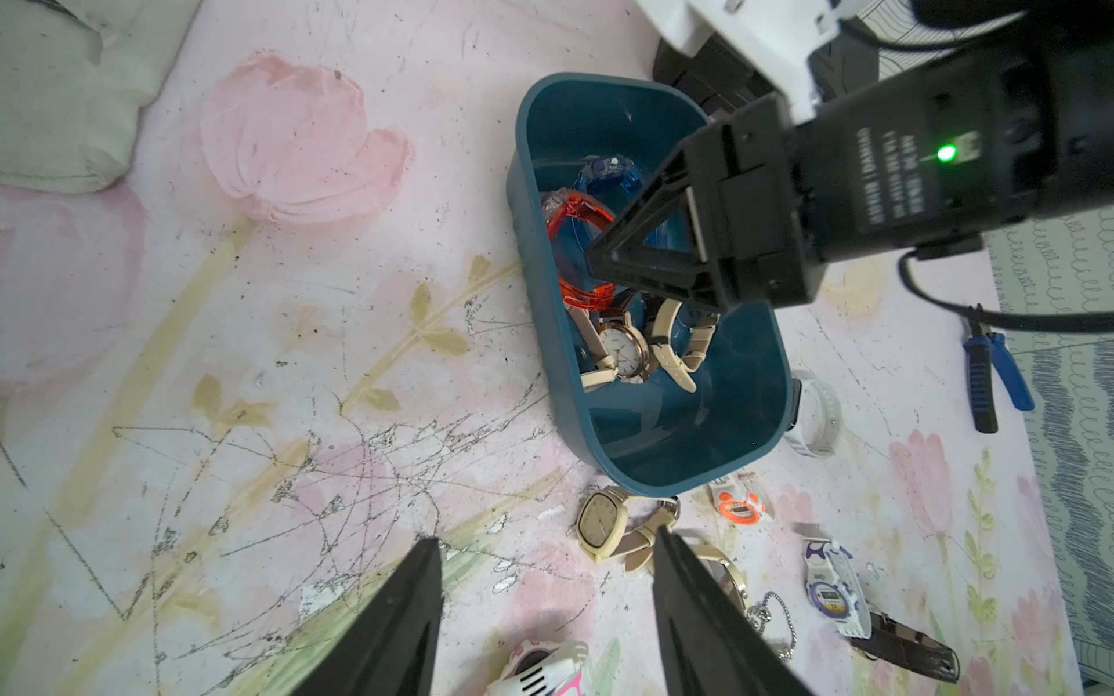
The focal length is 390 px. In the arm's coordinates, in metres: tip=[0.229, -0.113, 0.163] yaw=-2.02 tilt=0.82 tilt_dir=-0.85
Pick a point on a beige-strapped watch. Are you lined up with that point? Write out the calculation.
Beige-strapped watch: at (625, 356)
Going straight down, the gripper lands at: (449, 498)
Error right in the image ≈ 0.106 m
Error up in the image ≈ 0.082 m
Image right, in the arm's axes = (cos(yaw), sin(yaw)) = (cos(-2.02), sin(-2.02)) = (-0.434, -0.901)
Image up, in the arm's axes = (-sin(yaw), cos(yaw)) = (0.901, -0.434)
Move = error right × image right + error up × image up = 0.106 × (-0.434, -0.901) + 0.082 × (0.901, -0.434) = (0.028, -0.131) m
Target = tip + move = (0.229, -0.113) + (0.028, -0.131) = (0.257, -0.244) m
Distance to move = √(0.028² + (-0.131)²) = 0.134 m
Lined up (within 0.02 m)? 0.134 ≥ 0.02, so no
